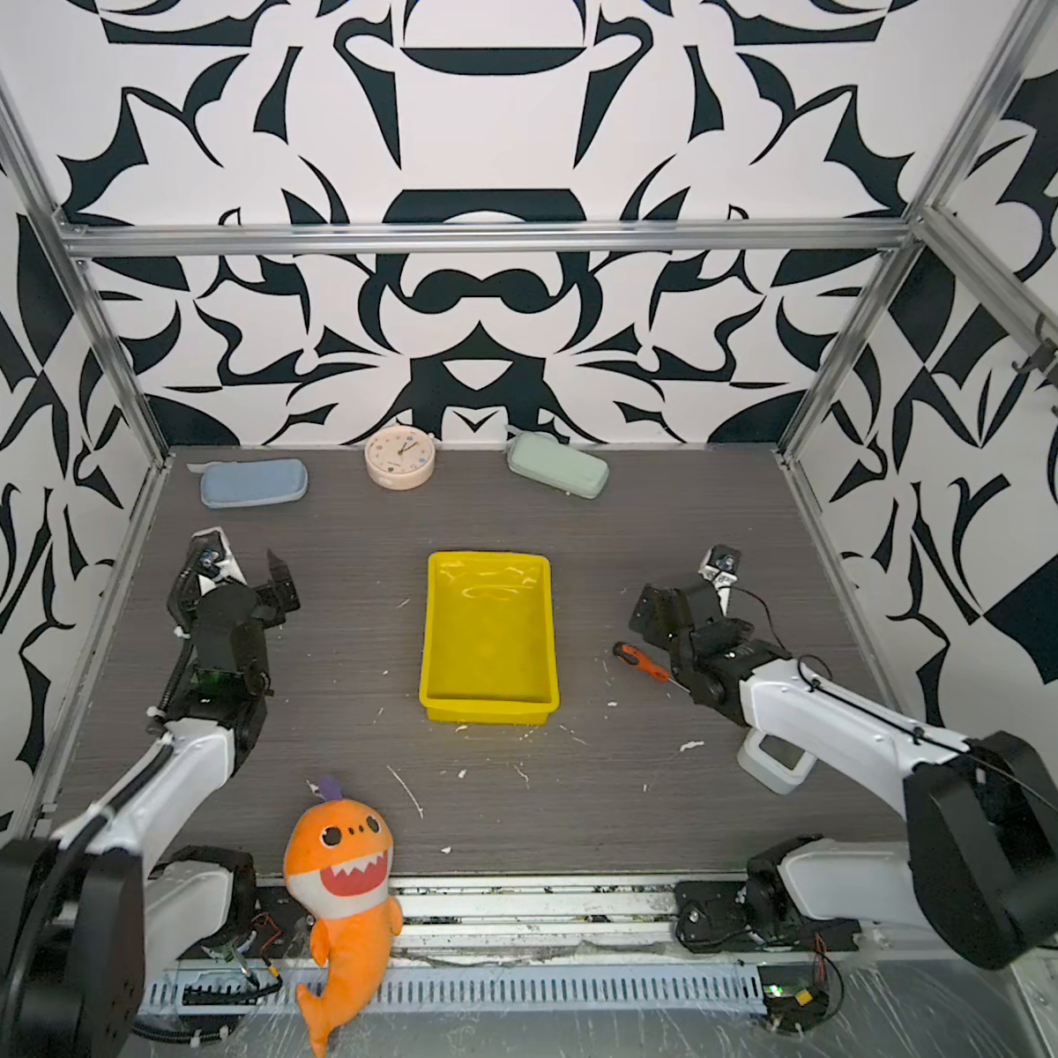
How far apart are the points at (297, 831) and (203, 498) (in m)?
0.606
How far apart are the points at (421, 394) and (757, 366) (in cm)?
58.3
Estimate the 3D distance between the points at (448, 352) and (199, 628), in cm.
67.2
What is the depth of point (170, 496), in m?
1.187
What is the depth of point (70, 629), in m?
1.011
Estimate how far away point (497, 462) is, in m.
1.217
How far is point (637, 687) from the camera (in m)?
0.942
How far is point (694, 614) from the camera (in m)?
0.692
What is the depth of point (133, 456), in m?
1.254
